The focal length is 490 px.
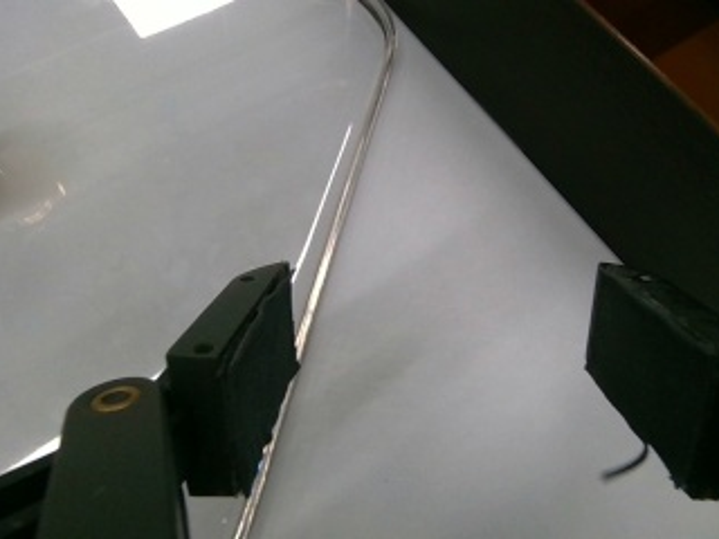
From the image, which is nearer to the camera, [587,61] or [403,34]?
[587,61]

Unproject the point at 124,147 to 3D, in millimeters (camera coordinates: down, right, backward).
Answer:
(-45, -86, -187)

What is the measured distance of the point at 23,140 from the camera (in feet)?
0.61

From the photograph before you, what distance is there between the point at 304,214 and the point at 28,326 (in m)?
0.09

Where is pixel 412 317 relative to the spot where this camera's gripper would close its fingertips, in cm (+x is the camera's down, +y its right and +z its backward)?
(0.9, -0.1, -5.1)

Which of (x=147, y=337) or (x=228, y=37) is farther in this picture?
(x=228, y=37)

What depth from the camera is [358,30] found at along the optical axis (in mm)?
209

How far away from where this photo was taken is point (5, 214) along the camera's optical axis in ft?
0.58

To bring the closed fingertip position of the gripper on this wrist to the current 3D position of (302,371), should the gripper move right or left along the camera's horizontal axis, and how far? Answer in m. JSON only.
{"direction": "left", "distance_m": 0.037}

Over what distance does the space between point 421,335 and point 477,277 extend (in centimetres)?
2.9

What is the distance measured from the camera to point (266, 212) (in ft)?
0.58

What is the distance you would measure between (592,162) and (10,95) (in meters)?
0.21

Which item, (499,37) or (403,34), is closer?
(499,37)

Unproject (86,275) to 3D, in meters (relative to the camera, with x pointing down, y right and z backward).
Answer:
(0.002, -0.090, -0.169)

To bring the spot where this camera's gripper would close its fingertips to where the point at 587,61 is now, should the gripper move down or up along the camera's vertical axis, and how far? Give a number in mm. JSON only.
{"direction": "up", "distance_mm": 67}

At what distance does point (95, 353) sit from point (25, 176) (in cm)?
7.3

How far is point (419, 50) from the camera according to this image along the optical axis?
20.4 cm

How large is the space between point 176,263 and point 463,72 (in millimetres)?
130

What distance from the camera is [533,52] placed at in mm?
152

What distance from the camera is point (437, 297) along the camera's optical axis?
0.545 feet

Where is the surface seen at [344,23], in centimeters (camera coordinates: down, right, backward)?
(-10.6, -0.6, -21.0)

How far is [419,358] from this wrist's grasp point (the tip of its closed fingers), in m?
0.05

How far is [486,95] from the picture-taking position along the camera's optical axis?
0.611ft

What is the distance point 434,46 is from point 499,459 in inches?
6.28

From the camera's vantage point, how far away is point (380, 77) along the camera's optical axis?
0.20 metres
